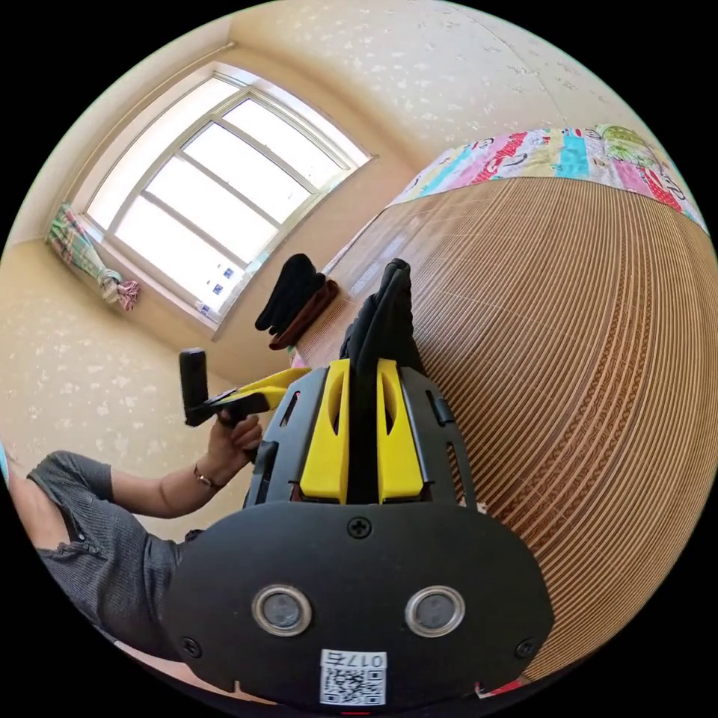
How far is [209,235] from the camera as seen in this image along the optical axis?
3.283 feet

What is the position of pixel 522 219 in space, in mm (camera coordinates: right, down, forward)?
(316, -286, 273)

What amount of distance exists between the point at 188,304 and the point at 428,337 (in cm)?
151.0

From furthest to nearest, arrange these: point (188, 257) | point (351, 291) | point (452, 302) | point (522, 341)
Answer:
point (188, 257) > point (351, 291) > point (452, 302) > point (522, 341)

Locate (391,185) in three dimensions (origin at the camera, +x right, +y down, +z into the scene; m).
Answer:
(0.221, -1.271, 1.137)

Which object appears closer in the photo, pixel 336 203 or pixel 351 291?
pixel 351 291

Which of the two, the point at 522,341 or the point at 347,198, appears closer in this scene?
the point at 522,341

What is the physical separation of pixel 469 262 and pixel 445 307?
110 mm

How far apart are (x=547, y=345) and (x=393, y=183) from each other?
5.191 ft

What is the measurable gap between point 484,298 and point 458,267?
105 mm

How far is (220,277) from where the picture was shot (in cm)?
112.2

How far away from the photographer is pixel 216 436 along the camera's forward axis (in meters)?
0.270

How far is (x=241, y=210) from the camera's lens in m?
1.027

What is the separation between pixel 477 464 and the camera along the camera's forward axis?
18.6 cm

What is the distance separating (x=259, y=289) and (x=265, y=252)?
256 mm

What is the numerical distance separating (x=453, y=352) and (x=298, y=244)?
1.241 metres

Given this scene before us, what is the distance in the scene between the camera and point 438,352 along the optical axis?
0.953 feet

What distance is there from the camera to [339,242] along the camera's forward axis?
47.78 inches

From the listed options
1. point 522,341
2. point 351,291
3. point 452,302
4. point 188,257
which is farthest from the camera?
point 188,257

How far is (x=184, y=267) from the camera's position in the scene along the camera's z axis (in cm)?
100.2

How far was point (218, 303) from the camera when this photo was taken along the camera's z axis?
1167 mm

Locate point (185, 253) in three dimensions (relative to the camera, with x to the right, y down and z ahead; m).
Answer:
(-1.154, -0.749, 0.970)
